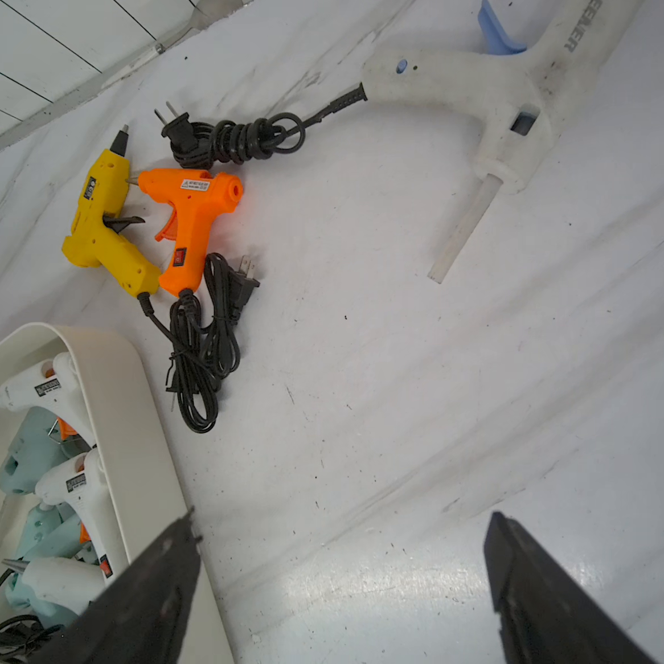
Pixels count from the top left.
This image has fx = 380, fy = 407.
### If the orange gun at 201,197 and the white glue gun at 524,90 swapped places, would the orange gun at 201,197 end up farther left in the picture?
no

### To widen the gap between the orange gun at 201,197 and the white glue gun at 524,90, which way in the picture should the orange gun at 201,197 be slid, right or left?
left

